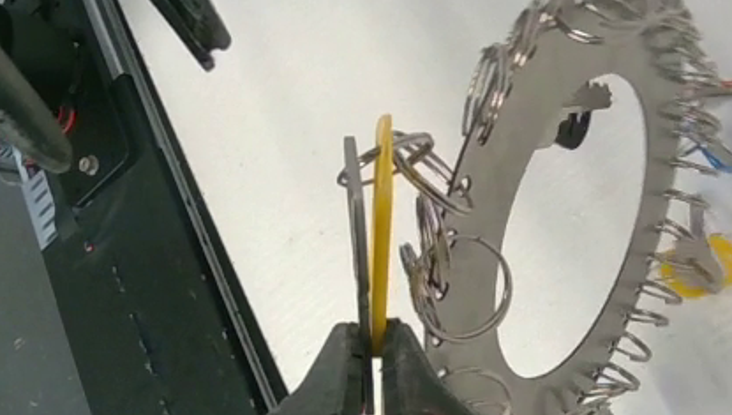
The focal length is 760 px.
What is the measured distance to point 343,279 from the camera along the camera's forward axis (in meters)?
0.416

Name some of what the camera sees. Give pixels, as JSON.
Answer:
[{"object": "keyring", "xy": [515, 355]}, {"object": "yellow-headed key", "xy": [380, 214]}]

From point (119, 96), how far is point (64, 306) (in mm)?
152

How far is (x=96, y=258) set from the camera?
0.524 m

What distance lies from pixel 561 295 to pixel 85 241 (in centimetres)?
33.9

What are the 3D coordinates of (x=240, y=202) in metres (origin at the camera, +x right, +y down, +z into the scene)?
(-0.075, -0.003, 0.462)

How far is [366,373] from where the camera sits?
0.115 m

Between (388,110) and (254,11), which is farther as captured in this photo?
(254,11)

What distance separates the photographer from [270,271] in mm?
443

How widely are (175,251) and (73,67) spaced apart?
0.547ft

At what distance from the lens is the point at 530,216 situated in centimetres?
36.5

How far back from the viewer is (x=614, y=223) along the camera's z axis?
34.3 cm

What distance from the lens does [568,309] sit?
349 mm

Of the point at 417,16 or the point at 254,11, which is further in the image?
the point at 254,11

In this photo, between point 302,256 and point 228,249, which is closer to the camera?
point 302,256

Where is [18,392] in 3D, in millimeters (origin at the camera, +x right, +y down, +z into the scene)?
(-254, 136, 553)

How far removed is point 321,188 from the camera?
43.1cm

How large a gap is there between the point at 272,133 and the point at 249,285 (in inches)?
3.58
